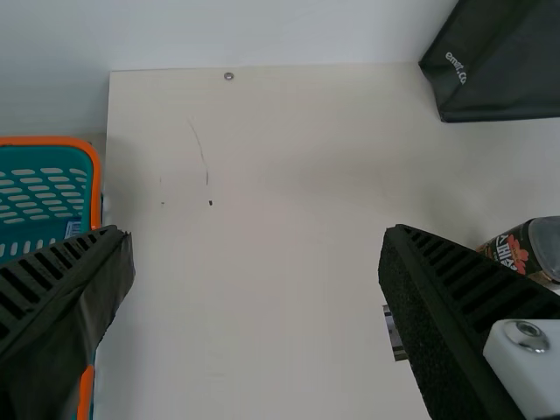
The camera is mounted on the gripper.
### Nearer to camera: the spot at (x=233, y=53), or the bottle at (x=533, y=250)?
the bottle at (x=533, y=250)

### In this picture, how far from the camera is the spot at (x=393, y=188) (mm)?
468 mm

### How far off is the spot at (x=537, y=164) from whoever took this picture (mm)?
516 mm

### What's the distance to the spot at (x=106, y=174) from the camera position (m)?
0.427 m

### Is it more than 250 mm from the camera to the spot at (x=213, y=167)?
yes

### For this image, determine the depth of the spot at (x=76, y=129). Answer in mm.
584 mm

